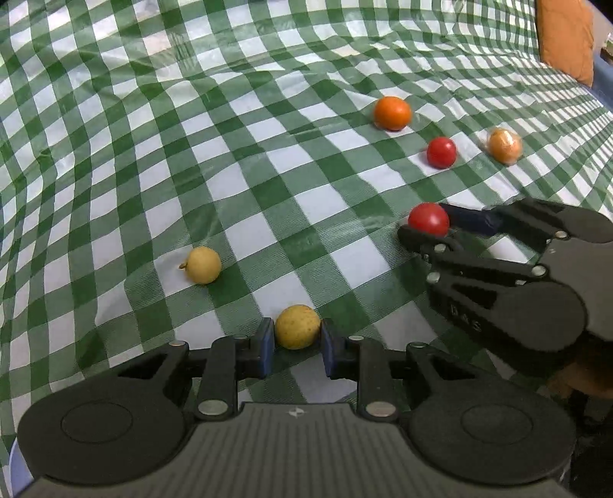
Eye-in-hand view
Question: Which is more close to camera, pixel x=305, y=392 or pixel x=343, y=174? Reply in plain English.
Answer: Pixel x=305, y=392 is the nearer one.

Question: distance pixel x=343, y=174 and pixel x=471, y=70
Roughly is fine. Reply in plain English.
Answer: Close to 15 in.

Question: Would you say pixel x=270, y=34 is behind pixel x=411, y=312, depth-wise, from the camera's view?
Answer: Yes

Question: From where the camera stands, is pixel x=418, y=296 or pixel x=471, y=70 closer? Reply in plain English.
Answer: It's pixel x=418, y=296.

Question: camera to pixel x=110, y=273 distance pls
Roughly is fine. Reply in plain English.
Answer: 8 in.

Question: Let me check the distance from pixel x=411, y=312 to pixel x=305, y=392. Roughly is fine. Reply in plain English.
Answer: It's about 3 in.

Question: distance from pixel x=270, y=34 to pixel x=110, y=273? Roughly is fine. Reply in plain English.
Answer: About 14 in.

